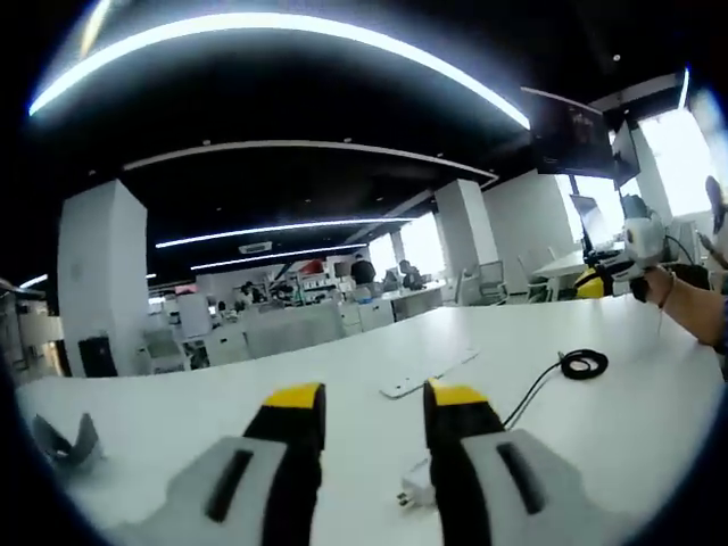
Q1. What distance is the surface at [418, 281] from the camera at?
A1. 13.2 ft

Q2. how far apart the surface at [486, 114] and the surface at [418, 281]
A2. 9.6 ft

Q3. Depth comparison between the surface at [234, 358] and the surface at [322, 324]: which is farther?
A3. the surface at [234, 358]

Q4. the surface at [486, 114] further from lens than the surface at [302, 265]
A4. no

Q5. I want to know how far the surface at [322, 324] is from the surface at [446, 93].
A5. 9.2 ft

